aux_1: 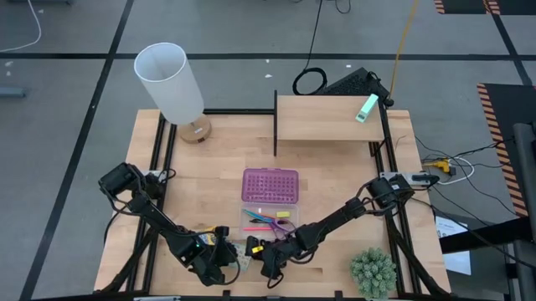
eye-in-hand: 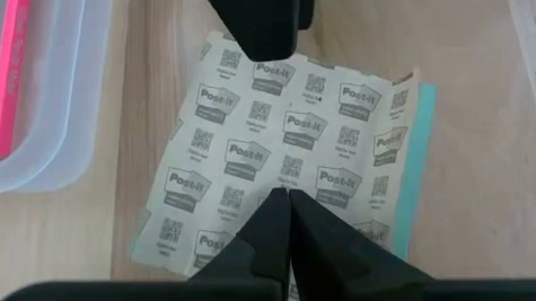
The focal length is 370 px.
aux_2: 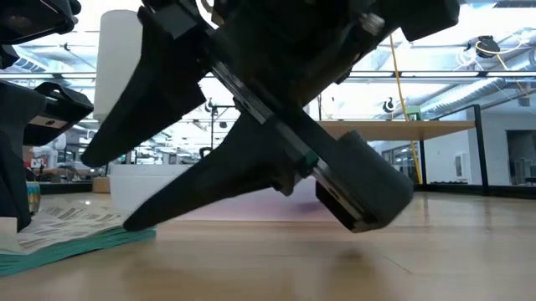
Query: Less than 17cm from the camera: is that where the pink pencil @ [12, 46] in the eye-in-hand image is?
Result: yes
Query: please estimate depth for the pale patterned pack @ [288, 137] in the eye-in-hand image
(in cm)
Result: 10.1cm
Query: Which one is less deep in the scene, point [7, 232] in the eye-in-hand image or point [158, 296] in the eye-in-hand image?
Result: point [158, 296] in the eye-in-hand image
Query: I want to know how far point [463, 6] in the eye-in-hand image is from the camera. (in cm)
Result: 10.3cm
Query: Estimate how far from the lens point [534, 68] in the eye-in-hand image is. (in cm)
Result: 9.8cm
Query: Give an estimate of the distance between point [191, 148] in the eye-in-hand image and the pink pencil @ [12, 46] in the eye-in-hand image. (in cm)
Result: 6.2cm
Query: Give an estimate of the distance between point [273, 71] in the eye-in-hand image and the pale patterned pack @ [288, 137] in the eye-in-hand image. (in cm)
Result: 1.9cm
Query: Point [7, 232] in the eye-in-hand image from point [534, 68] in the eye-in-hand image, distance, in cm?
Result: 14.9cm
